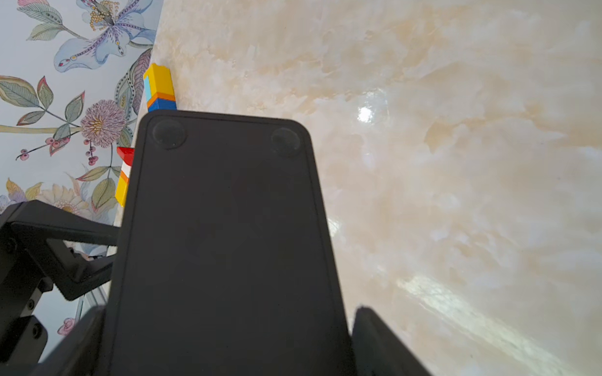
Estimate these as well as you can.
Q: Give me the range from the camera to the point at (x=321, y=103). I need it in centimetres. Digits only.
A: 31.1
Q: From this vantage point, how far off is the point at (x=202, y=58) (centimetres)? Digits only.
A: 41.7
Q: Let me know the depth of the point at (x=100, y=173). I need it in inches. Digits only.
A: 23.5
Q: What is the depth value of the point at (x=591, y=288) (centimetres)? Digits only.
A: 21.8
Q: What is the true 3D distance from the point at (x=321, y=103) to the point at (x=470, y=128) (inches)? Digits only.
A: 4.7
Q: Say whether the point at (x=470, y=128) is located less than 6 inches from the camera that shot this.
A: No
